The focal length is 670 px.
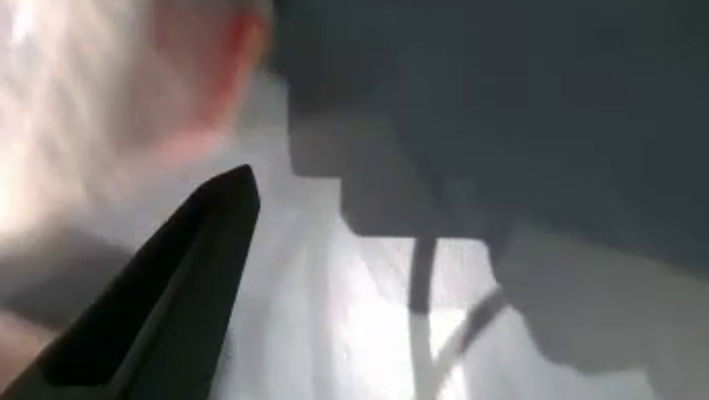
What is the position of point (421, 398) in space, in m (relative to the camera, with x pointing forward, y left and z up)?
(0.194, -0.020, -0.058)

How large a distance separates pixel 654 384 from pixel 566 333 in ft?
0.099

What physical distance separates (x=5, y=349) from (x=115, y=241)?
38 mm

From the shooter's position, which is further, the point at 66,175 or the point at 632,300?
the point at 632,300

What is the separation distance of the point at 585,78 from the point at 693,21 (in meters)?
0.030

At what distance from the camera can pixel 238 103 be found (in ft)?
0.607

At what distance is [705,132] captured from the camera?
6.43 inches

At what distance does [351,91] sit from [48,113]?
0.270ft

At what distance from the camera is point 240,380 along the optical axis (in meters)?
0.204

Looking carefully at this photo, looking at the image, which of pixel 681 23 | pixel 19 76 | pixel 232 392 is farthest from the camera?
pixel 232 392

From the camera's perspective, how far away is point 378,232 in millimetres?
185

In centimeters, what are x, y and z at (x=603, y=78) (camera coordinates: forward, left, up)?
(16.6, -6.4, 3.1)

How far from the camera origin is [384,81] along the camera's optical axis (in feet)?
0.579

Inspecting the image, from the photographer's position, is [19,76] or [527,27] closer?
[19,76]

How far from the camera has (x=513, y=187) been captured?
17.6 centimetres

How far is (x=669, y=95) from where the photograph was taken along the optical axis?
0.535 ft

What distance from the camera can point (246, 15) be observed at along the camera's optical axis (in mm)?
161

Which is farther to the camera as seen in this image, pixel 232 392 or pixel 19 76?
pixel 232 392

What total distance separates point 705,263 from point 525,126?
63 mm

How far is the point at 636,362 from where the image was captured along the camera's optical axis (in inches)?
7.09

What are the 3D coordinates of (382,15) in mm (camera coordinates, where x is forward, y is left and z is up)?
(173, -8, 47)

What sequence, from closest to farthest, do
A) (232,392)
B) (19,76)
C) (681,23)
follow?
(19,76) → (681,23) → (232,392)
